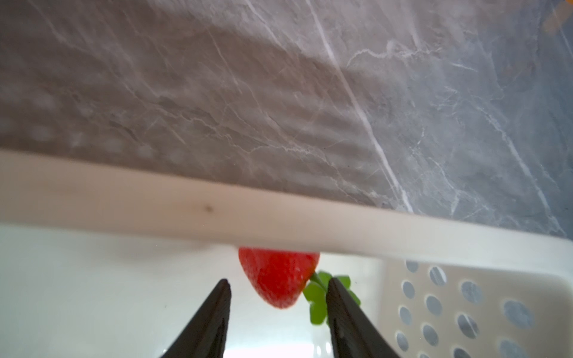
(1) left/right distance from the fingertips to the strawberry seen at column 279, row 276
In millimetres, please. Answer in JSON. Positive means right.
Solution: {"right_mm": -1}
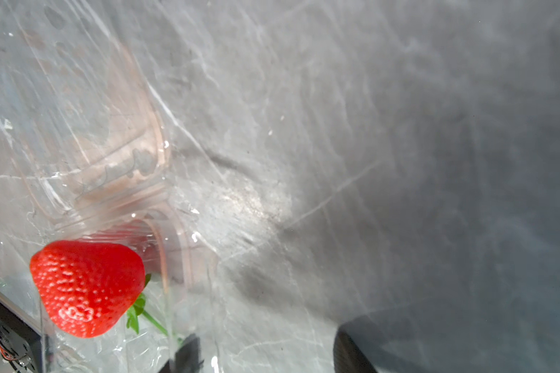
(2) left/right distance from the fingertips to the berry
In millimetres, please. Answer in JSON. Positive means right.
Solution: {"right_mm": -76}
